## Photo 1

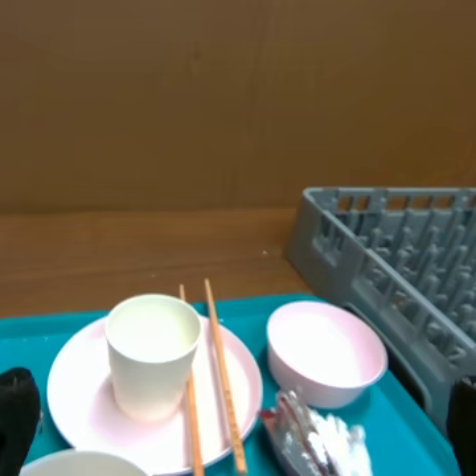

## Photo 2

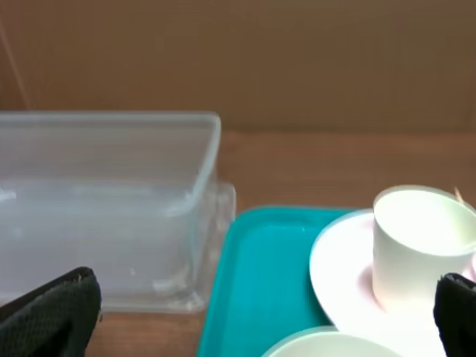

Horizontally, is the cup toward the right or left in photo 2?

right

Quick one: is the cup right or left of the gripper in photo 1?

left

